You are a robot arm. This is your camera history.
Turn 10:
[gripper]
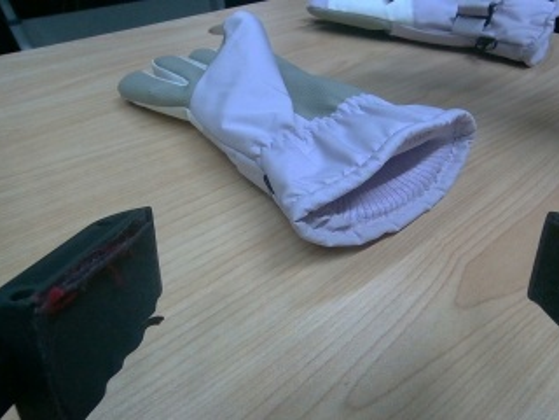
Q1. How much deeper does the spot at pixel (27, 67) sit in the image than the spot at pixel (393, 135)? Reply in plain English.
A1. It's 205 millimeters deeper.

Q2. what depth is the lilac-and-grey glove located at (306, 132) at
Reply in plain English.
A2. 190 millimeters.

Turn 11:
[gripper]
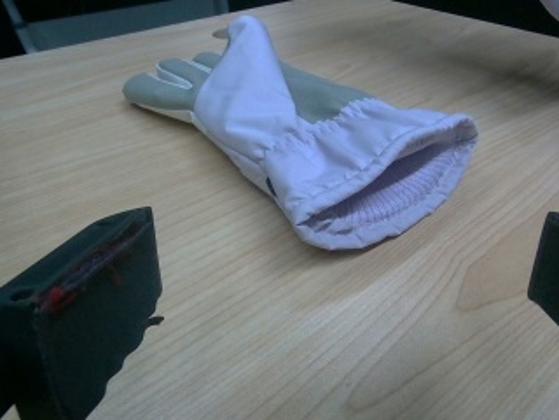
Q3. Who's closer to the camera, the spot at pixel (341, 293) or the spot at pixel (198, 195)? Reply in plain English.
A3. The spot at pixel (341, 293) is closest.

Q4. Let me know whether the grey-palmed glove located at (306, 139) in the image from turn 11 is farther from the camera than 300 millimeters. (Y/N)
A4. N.

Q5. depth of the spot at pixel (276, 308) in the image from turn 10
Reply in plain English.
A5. The camera is 150 millimeters from the spot at pixel (276, 308) in the image from turn 10.

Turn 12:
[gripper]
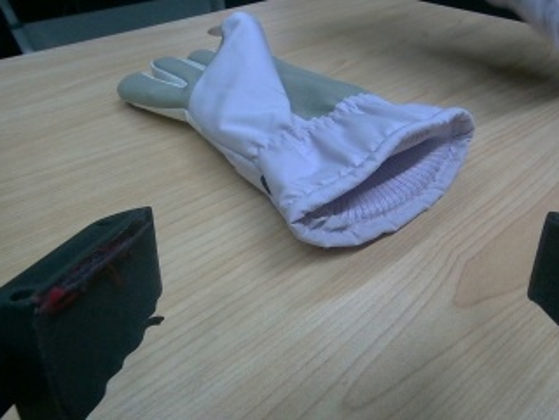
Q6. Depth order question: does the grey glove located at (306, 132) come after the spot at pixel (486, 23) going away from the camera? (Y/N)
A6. N.

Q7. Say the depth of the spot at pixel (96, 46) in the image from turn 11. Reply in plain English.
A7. 433 millimeters or so.

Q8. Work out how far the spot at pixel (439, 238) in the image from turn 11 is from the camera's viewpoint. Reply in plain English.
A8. It's 174 millimeters away.

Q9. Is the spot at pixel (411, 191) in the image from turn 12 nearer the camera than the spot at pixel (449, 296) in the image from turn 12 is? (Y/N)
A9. N.

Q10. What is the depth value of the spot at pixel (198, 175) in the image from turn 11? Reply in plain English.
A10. Roughly 225 millimeters from the viewpoint.

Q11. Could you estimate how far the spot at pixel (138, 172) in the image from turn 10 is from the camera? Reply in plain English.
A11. Maybe 229 millimeters.

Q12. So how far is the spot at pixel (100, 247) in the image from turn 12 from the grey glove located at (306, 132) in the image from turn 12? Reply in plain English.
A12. approx 136 millimeters

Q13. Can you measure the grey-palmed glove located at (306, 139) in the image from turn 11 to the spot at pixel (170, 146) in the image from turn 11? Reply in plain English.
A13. roughly 107 millimeters

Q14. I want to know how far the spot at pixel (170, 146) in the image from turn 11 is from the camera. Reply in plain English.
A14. 254 millimeters.

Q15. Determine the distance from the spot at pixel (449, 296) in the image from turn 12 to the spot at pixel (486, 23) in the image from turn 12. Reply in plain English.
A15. About 393 millimeters apart.

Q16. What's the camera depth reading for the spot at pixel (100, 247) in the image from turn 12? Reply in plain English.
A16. That's 71 millimeters.

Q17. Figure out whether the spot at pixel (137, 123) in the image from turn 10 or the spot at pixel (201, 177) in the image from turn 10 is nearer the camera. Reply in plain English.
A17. It looks like the spot at pixel (201, 177) in the image from turn 10 is nearer.

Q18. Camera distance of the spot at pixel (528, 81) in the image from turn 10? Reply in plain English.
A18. That's 295 millimeters.

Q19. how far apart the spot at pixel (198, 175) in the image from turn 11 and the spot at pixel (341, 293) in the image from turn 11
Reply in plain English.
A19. It's about 115 millimeters.

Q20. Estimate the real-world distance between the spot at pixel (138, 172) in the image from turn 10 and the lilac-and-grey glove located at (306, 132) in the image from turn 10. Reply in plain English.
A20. Somewhere around 104 millimeters.

